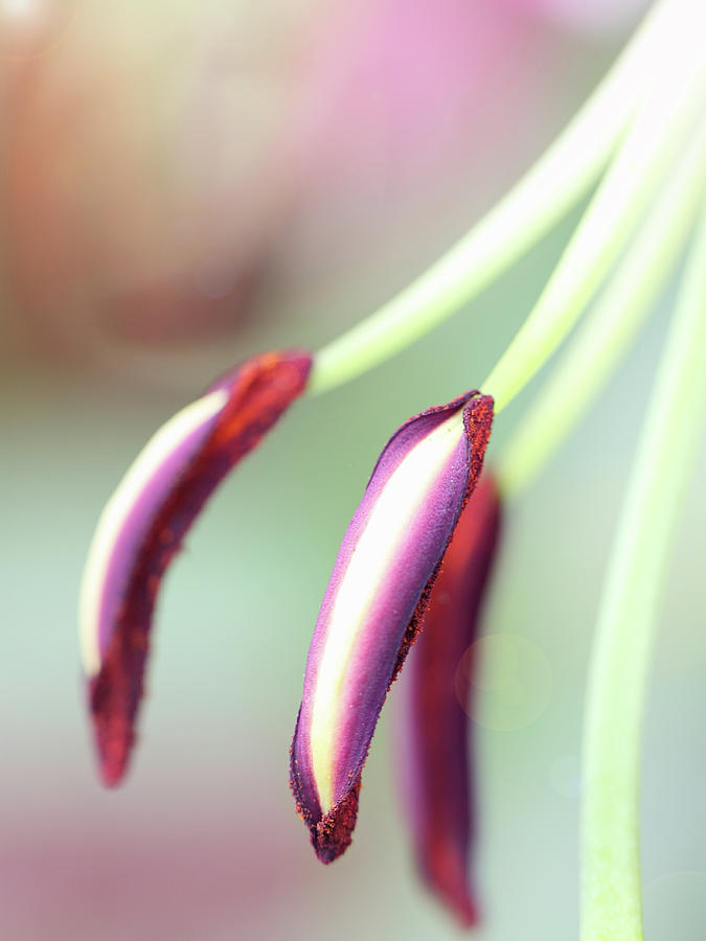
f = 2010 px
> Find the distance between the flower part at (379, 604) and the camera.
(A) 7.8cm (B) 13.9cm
(A) 7.8cm
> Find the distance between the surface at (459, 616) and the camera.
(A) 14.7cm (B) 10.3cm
(B) 10.3cm
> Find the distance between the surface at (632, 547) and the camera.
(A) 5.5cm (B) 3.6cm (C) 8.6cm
(C) 8.6cm
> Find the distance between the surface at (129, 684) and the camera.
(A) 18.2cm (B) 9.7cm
(B) 9.7cm
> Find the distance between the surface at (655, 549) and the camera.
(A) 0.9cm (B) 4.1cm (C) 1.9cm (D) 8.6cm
(D) 8.6cm
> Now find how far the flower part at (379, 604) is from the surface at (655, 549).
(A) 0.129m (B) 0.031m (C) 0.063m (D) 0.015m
(D) 0.015m
